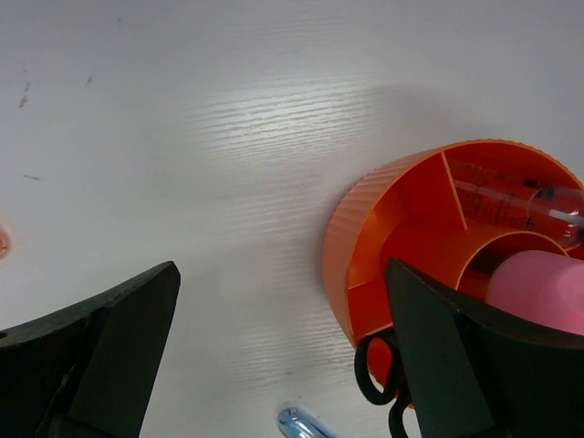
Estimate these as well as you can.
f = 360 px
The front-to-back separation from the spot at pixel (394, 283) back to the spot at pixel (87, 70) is one hundred three millimetres.
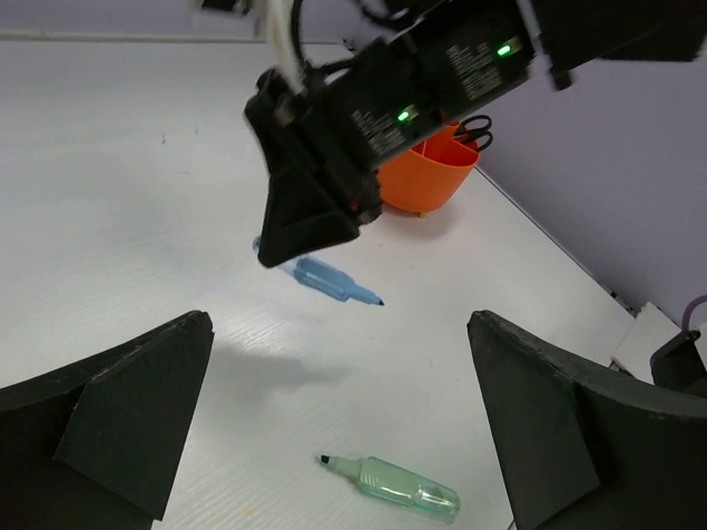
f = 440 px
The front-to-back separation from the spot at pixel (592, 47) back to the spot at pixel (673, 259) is four hundred thirty-five millimetres.
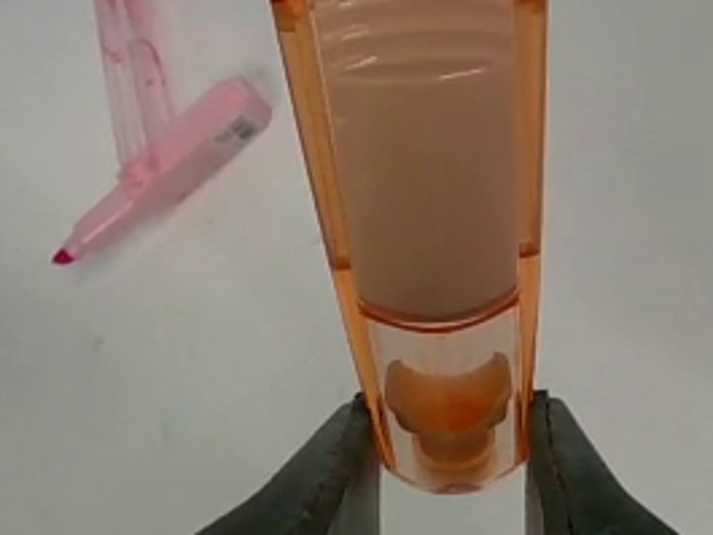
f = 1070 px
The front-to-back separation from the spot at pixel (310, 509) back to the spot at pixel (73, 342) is two hundred forty-four millimetres.
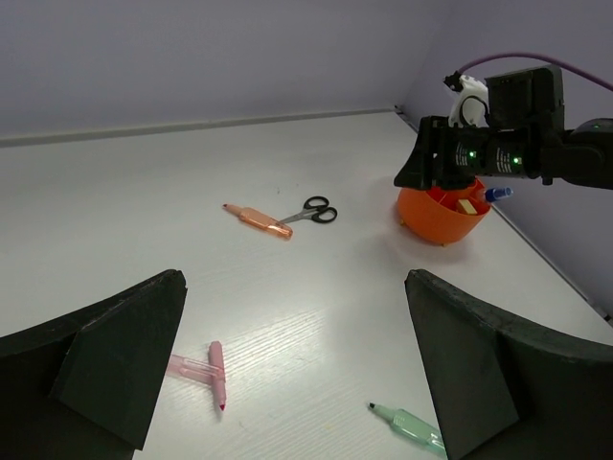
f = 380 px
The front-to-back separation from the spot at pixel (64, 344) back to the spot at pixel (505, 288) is five hundred seventy-seven millimetres.
